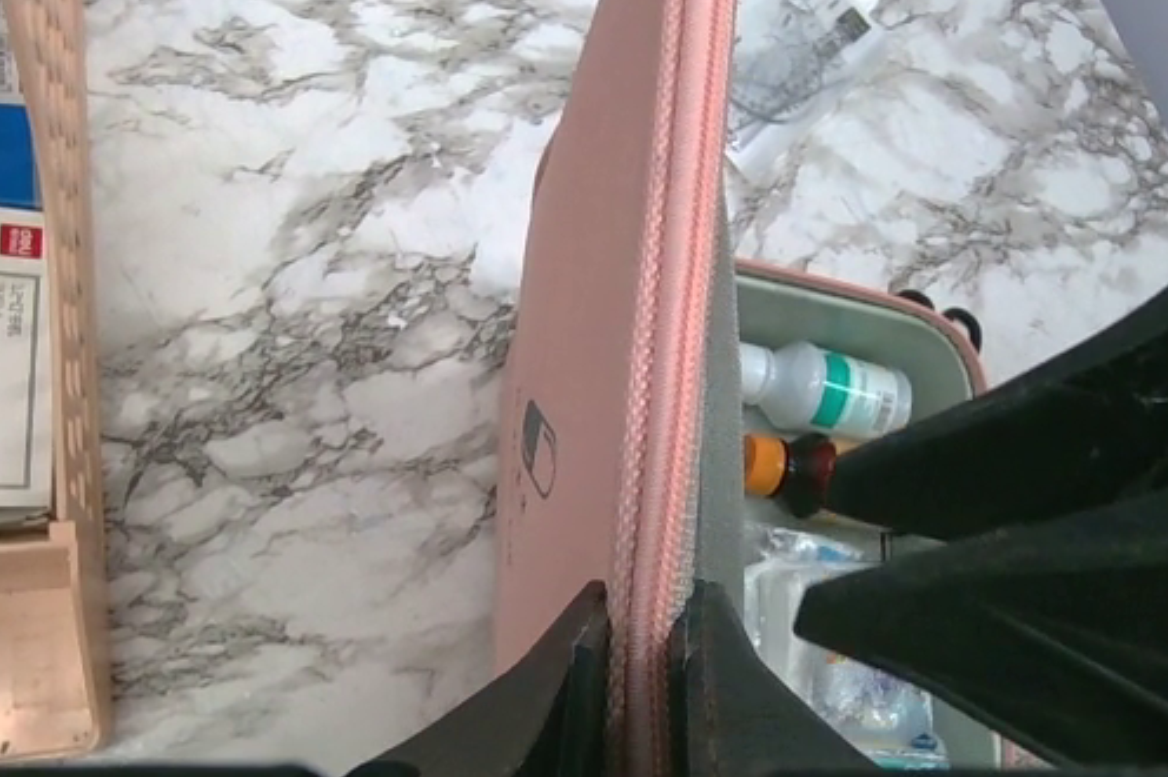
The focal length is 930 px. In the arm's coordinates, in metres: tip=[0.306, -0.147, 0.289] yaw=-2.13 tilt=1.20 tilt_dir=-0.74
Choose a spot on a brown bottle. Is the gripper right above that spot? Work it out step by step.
Brown bottle: at (787, 474)
Where the gripper would land: (388, 698)
Error right in the image ~ 0.173 m
Error up in the image ~ 0.110 m
Image right, in the arm's axes = (cos(yaw), sin(yaw)) = (cos(-2.13), sin(-2.13)) = (-0.531, -0.848)
Image up, in the arm's axes = (-sin(yaw), cos(yaw)) = (0.848, -0.531)
Move = error right * image right + error up * image up = 0.173 * (-0.531, -0.848) + 0.110 * (0.848, -0.531) = (0.001, -0.205) m
New position = tip + move = (0.306, -0.147) + (0.001, -0.205) = (0.307, -0.352) m
Length of the move = sqrt(0.001**2 + (-0.205)**2) = 0.205 m
Lined up (within 0.02 m)? 0.205 >= 0.02, so no
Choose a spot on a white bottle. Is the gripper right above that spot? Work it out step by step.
White bottle: at (808, 387)
Where the gripper would land: (388, 698)
Error right in the image ~ 0.179 m
Error up in the image ~ 0.151 m
Image right, in the arm's axes = (cos(yaw), sin(yaw)) = (cos(-2.13), sin(-2.13)) = (-0.531, -0.848)
Image up, in the arm's axes = (-sin(yaw), cos(yaw)) = (0.848, -0.531)
Move = error right * image right + error up * image up = 0.179 * (-0.531, -0.848) + 0.151 * (0.848, -0.531) = (0.033, -0.232) m
New position = tip + move = (0.306, -0.147) + (0.033, -0.232) = (0.339, -0.379) m
Length of the move = sqrt(0.033**2 + (-0.232)**2) = 0.234 m
Lined up (within 0.02 m)? 0.234 >= 0.02, so no
